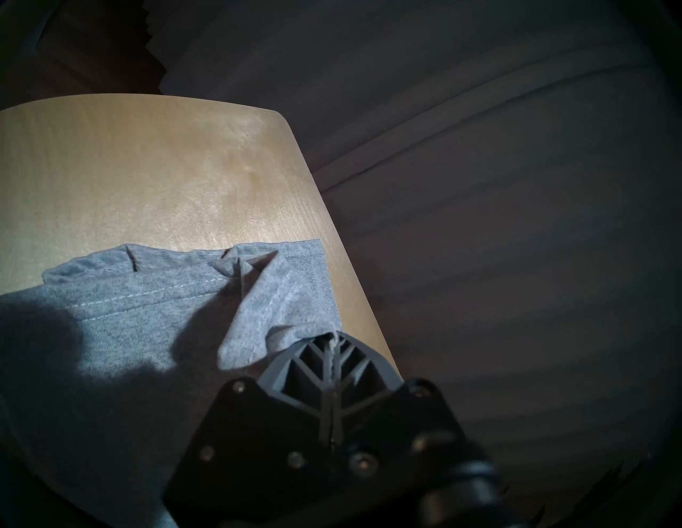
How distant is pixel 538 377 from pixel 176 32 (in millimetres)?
1935

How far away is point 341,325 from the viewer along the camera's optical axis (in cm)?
29.1

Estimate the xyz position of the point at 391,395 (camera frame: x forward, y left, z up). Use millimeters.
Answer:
(73, -16, -39)

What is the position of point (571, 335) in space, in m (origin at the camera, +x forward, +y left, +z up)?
(0.702, -0.748, -0.234)

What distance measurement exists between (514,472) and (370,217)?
1355 millimetres

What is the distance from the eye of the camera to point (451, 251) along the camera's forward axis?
2.597ft

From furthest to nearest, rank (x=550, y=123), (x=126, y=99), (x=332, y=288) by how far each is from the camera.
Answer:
(x=550, y=123)
(x=332, y=288)
(x=126, y=99)

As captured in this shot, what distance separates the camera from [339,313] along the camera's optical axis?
29.8 cm

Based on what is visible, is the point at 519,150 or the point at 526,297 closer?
the point at 519,150

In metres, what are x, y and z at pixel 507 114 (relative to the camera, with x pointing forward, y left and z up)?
(0.595, -0.445, 0.385)

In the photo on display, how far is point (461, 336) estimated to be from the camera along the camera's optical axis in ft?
2.870

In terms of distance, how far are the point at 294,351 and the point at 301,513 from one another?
0.066 meters

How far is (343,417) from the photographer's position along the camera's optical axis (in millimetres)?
69

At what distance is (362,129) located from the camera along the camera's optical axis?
758 millimetres

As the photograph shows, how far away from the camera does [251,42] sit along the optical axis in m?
0.767

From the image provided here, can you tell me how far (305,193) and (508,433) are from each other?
1.237 metres

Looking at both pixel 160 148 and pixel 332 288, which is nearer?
pixel 160 148

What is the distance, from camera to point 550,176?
1.990 ft

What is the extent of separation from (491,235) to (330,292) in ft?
2.120

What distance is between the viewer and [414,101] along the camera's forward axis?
0.673 metres

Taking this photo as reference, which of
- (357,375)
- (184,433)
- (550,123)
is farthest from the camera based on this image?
(550,123)

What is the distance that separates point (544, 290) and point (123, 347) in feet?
3.105

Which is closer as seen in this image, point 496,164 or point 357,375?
point 357,375
